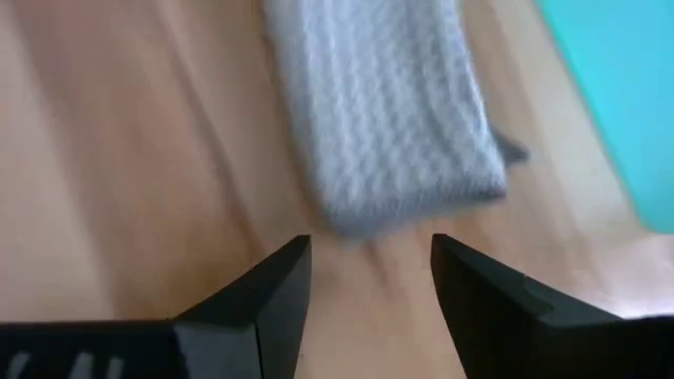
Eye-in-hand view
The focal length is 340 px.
Input: Taking the spot at pixel x=359, y=132 as the reference, how far behind it is the spot at pixel x=538, y=106 in depth? No need to be exact.
Output: About 37 millimeters.
Input: Work out which of the spot at pixel x=140, y=90 and the spot at pixel x=540, y=198 is closer to the camera.
Output: The spot at pixel x=140, y=90.
Input: Looking at this photo, would you say the spot at pixel x=369, y=324 is nearer to the camera than the spot at pixel x=531, y=76? (yes/no)
Output: Yes.
Input: Give the 3D distance separating the spot at pixel x=538, y=106 and the spot at pixel x=540, y=198. No need to be exact.
Output: About 44 millimeters.
